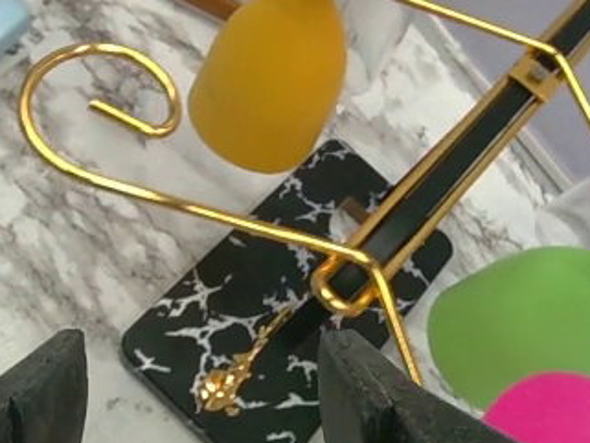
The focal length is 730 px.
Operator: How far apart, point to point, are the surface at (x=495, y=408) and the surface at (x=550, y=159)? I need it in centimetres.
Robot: 55.4 centimetres
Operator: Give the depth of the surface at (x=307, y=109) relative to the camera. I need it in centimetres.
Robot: 39.3 centimetres
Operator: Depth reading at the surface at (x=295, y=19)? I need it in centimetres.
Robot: 37.0 centimetres
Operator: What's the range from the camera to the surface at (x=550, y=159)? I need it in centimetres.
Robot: 72.8 centimetres
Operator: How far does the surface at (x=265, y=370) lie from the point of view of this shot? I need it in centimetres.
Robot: 49.4 centimetres
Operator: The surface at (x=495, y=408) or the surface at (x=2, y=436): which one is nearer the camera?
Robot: the surface at (x=2, y=436)
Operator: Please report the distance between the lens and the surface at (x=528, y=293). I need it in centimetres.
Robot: 36.7 centimetres
